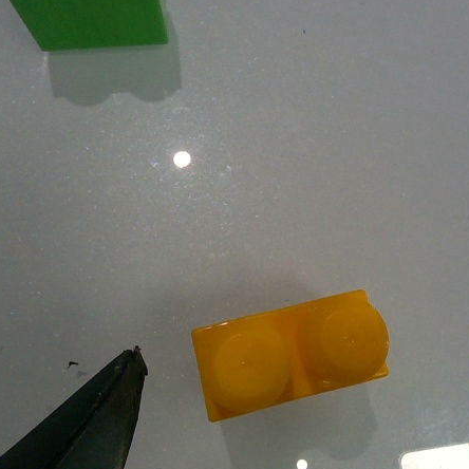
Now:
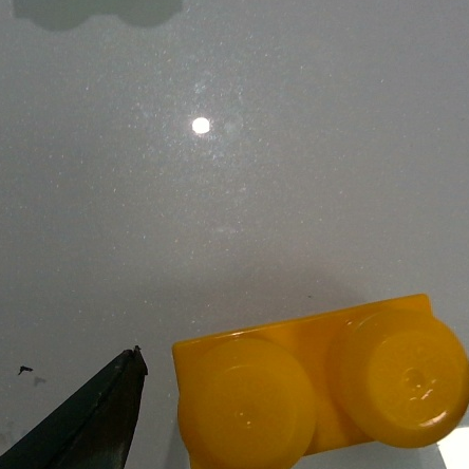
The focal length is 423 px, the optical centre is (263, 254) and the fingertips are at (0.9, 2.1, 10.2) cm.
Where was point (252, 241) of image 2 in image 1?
[242, 260]
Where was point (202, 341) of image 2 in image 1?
[212, 327]
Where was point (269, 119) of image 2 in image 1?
[251, 169]
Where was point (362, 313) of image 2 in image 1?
[320, 303]
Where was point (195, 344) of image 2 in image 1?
[207, 329]
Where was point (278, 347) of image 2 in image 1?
[264, 326]
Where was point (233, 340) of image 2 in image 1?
[235, 321]
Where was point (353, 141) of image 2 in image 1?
[315, 183]
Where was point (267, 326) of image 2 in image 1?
[256, 315]
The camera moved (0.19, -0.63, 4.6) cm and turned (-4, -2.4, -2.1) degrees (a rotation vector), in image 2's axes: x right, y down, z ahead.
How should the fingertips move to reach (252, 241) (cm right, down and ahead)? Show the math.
Same point in image 1: (242, 260)
Lens distortion: small
With the camera's turn undone = (242, 260) rotated by (4, 2.4, 2.1) degrees = (260, 230)
Parallax in y = 230 - 241 = -11 px
Pixels from centre = 230 - 254 = -24 px
Depth = (focal length * move down - pixels from centre * move ahead) / parallax = (423 * (-0.63) - (-24) * 4.6) / (-11) = (-266.49 - (-110.4)) / (-11) = -156.09 / (-11) = 14.2 cm
Right of the camera = (x - centre x) * depth / focal length = (252 - 263) * 14.2 / 423 = -0.4 cm
Down from the camera = (y - centre y) * depth / focal length = (241 - 254) * 14.2 / 423 = -0.4 cm
Offset = (right, down, depth) - fingertips = (-0.4, -0.4, 14.2) - (0.9, 2.1, 10.2) = (-1.3, -2.5, 4.0) cm
Between the fingers? no
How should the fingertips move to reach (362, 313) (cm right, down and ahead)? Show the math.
Same point in image 1: (320, 303)
Lens distortion: small
With the camera's turn undone = (320, 303) rotated by (4, 2.4, 2.1) degrees = (336, 276)
Parallax in y = 276 - 313 = -37 px
Pixels from centre = 276 - 254 = 22 px
Depth = (focal length * move down - pixels from centre * move ahead) / parallax = (423 * (-0.63) - 22 * 4.6) / (-37) = (-266.49 - 101.2) / (-37) = -367.69 / (-37) = 9.9 cm
Right of the camera = (x - centre x) * depth / focal length = (362 - 263) * 9.9 / 423 = 2.3 cm
Down from the camera = (y - centre y) * depth / focal length = (313 - 254) * 9.9 / 423 = 1.4 cm
Offset = (right, down, depth) - fingertips = (2.3, 1.4, 9.9) - (0.9, 2.1, 10.2) = (1.4, -0.7, -0.3) cm
Between the fingers? yes
